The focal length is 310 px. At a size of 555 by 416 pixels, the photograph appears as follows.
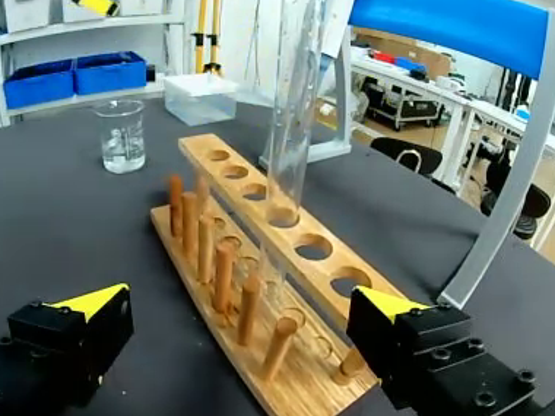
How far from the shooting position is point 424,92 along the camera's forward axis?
155.6cm

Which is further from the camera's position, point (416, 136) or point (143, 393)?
point (416, 136)

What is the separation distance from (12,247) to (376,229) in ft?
1.269

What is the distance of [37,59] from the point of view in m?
1.434

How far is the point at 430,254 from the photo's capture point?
30.3 cm

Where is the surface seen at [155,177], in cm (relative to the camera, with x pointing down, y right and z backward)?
(-3.7, -15.3, -36.5)

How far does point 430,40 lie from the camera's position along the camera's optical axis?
23.3cm

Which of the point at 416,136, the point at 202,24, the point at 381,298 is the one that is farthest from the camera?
the point at 416,136

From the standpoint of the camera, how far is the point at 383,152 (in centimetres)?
115.6

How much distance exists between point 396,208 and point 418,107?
332.1 centimetres

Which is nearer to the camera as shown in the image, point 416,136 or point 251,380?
point 251,380

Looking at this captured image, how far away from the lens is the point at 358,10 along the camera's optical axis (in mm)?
281

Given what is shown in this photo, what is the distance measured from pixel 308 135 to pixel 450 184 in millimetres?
1947

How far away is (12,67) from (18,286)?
6.978 feet

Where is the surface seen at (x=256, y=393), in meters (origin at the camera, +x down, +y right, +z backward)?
(0.114, -0.010, -0.165)

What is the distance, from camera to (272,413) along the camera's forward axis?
15.4 cm

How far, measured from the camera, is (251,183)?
214 mm
